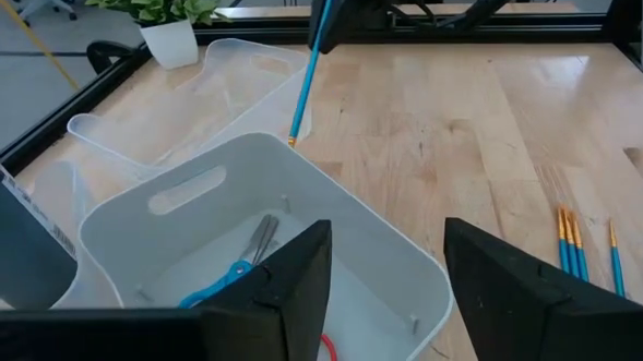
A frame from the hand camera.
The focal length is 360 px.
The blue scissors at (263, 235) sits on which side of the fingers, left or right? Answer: Left.
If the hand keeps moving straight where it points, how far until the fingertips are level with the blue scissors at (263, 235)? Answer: 15.9 cm.
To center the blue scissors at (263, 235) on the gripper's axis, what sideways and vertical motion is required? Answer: 8.4 cm left, then 9.6 cm down.
